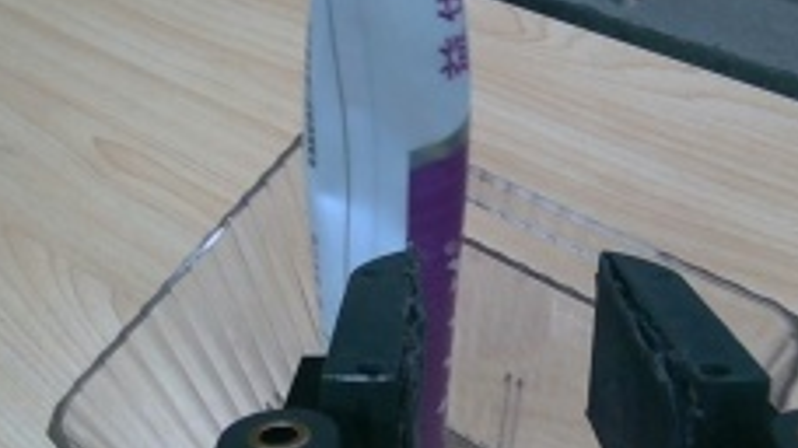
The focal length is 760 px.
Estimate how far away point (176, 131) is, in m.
0.340
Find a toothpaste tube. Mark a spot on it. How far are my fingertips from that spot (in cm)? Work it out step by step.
Where the fingertips would meet: at (503, 309), depth ≈ 11.2 cm
Toothpaste tube: at (390, 47), depth ≈ 13.3 cm
Ahead = object depth - fingertip depth = 13.3 - 11.2 = 2.1 cm
Right of the fingertips ≈ -1.8 cm
Down from the fingertips ≈ -4.5 cm
Total distance = √(ahead² + right² + down²) = √(2.1² + (-1.8)² + (-4.5)²) = 5.3 cm
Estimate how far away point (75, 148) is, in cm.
33.5
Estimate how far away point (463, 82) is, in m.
0.139
